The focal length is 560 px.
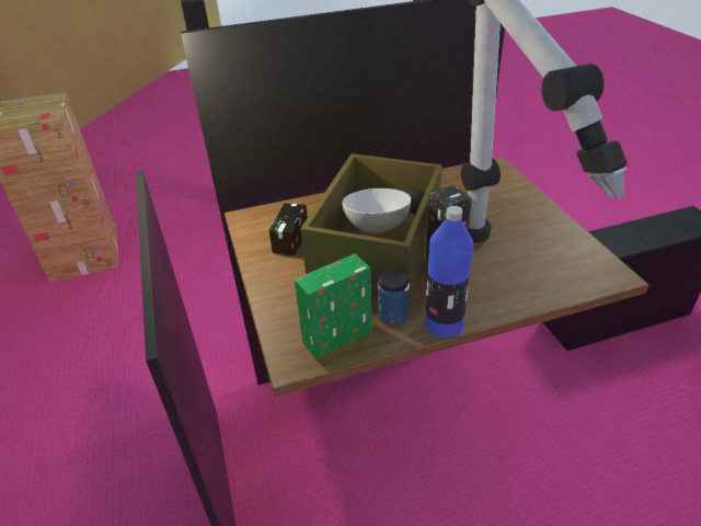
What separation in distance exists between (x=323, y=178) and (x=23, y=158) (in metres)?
1.534

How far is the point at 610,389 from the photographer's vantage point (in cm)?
225.4

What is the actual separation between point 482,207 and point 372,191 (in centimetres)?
29.3

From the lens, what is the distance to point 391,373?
2.363 m

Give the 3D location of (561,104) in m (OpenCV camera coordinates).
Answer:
(0.361, -0.271, 0.965)

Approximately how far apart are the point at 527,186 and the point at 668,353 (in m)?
1.201

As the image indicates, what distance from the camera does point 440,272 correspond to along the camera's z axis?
1.154 meters

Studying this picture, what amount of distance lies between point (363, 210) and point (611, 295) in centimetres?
65.3

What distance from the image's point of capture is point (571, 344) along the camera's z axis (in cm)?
239.4

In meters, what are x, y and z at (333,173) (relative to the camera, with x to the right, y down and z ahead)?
(-0.056, -0.293, 1.847)

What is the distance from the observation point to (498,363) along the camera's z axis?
7.816ft

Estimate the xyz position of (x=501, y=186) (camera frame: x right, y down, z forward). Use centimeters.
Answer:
(46.8, -23.6, 175.0)

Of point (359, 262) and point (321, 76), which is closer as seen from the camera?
point (359, 262)

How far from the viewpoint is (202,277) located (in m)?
2.900

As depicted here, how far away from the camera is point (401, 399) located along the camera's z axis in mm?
2256

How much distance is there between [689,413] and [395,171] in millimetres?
1547

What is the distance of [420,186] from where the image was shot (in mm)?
1575

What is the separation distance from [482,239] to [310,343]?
1.932ft

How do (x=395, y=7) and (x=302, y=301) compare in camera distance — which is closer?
(x=302, y=301)

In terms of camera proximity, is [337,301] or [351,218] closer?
[337,301]

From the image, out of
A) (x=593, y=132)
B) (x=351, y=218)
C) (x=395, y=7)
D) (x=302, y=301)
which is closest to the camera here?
(x=593, y=132)

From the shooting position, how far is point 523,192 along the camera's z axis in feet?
5.645

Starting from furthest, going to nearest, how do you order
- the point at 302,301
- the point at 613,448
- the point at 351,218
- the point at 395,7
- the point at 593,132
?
the point at 613,448
the point at 395,7
the point at 351,218
the point at 302,301
the point at 593,132
